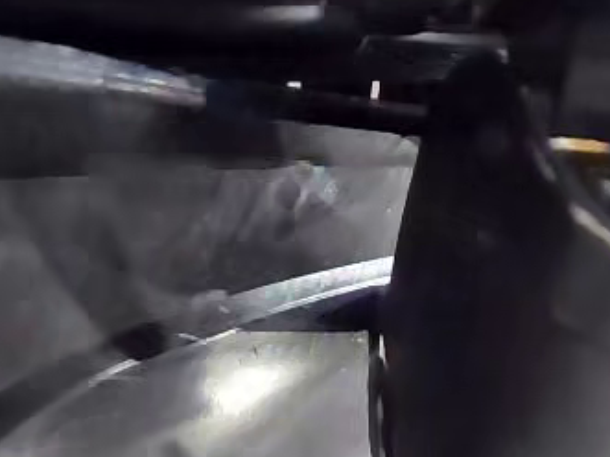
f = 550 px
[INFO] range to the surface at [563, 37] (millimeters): 54
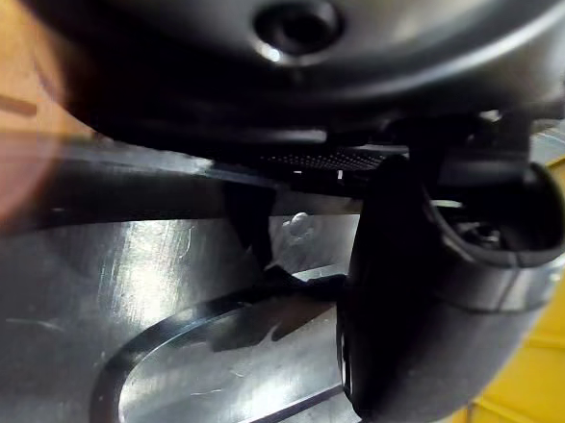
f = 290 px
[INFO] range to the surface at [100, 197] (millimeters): 74
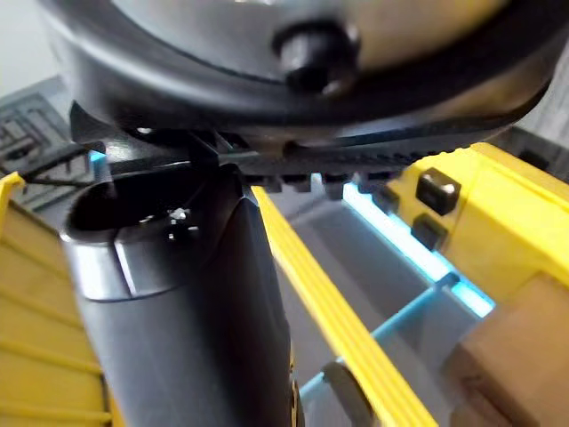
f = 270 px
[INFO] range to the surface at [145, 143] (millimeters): 65
